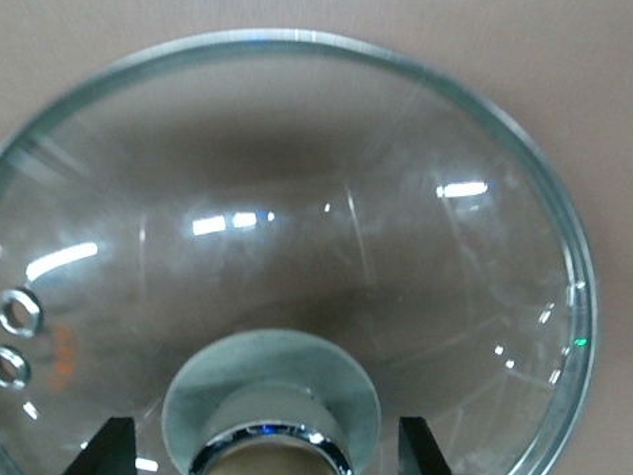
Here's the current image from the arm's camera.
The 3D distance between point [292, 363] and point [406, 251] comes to 5.9 cm.
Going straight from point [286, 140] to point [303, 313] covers 6.2 cm.
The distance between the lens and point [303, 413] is 14.3 cm.
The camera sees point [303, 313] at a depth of 19.1 cm.
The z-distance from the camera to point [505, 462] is 21.7 cm.
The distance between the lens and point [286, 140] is 17.3 cm.
